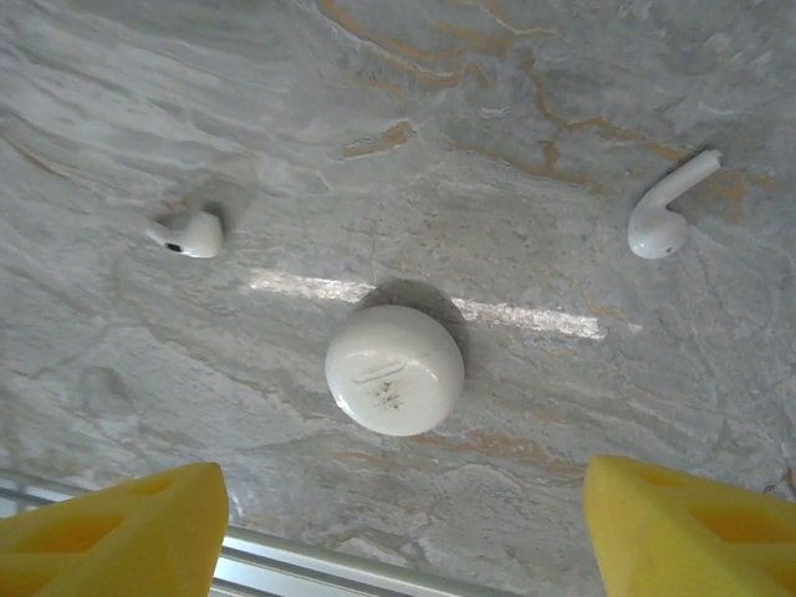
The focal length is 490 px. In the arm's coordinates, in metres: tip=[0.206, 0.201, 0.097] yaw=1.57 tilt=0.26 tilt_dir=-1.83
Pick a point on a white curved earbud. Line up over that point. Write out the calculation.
White curved earbud: pixel (200, 239)
Spot straight below the gripper: (465, 310)
Offset right in the image ≈ -0.093 m
Offset up in the image ≈ 0.023 m
Image right, in the arm's axes = (cos(yaw), sin(yaw)) = (cos(1.57), sin(1.57)) = (0.001, 1.000)
Image up, in the arm's axes = (-sin(yaw), cos(yaw)) = (-1.000, 0.001)
Move = offset right × image right + offset up × image up = -0.093 × (0.001, 1.000) + 0.023 × (-1.000, 0.001) = (-0.023, -0.093) m
New position = tip + move = (0.206, 0.201) + (-0.023, -0.093) = (0.183, 0.108) m
Length of the move = √((-0.023)² + (-0.093)²) = 0.096 m
Lined up before moving (within 0.02 m)? 0.096 ≥ 0.02, so no
